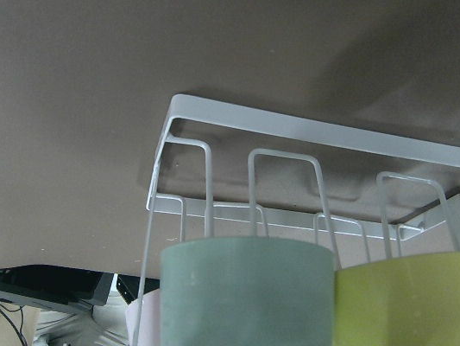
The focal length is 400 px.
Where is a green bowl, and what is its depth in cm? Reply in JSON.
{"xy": [242, 290], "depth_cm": 14.4}
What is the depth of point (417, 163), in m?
0.261
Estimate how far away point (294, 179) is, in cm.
28.7
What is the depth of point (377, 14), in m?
0.161
